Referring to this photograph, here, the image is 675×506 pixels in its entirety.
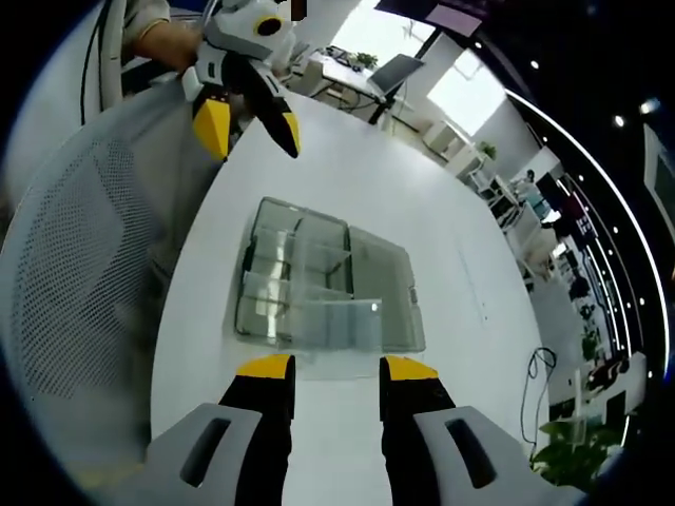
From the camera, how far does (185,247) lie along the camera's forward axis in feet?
0.713

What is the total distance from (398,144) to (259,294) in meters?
0.787

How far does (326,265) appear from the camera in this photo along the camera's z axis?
0.917 feet

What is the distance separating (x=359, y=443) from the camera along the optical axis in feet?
0.618

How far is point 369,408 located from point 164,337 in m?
0.238

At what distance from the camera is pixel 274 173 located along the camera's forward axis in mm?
350

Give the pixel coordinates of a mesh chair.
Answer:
[74,265]

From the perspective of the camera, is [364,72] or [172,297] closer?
[172,297]

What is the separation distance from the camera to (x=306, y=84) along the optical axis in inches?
77.69

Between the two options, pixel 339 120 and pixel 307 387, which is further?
pixel 339 120

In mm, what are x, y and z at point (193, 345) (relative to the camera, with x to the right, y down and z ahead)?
(-141, 85, 173)

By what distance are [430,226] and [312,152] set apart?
0.327 m

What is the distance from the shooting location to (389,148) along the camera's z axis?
68.2 centimetres

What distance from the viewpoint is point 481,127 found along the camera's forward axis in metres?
3.743

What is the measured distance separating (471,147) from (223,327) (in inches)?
164.66

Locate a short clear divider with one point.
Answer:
[329, 326]

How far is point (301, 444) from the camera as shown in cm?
16.5

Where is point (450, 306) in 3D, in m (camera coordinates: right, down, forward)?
(0.219, 0.094, 0.389)

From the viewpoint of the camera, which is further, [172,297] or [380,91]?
[380,91]
